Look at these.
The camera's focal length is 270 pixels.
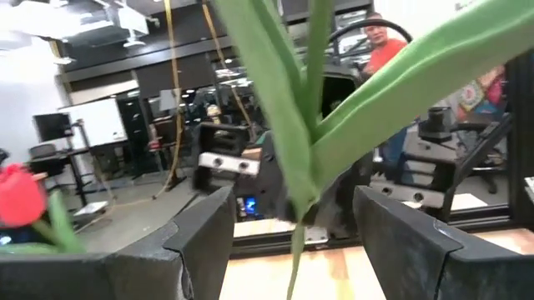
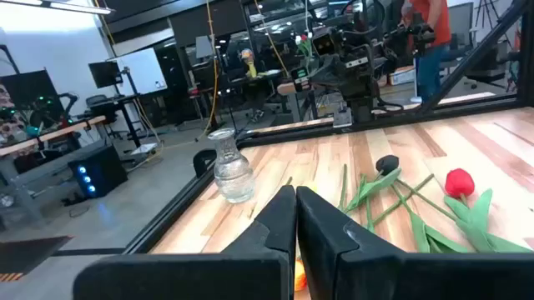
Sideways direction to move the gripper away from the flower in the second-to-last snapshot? right
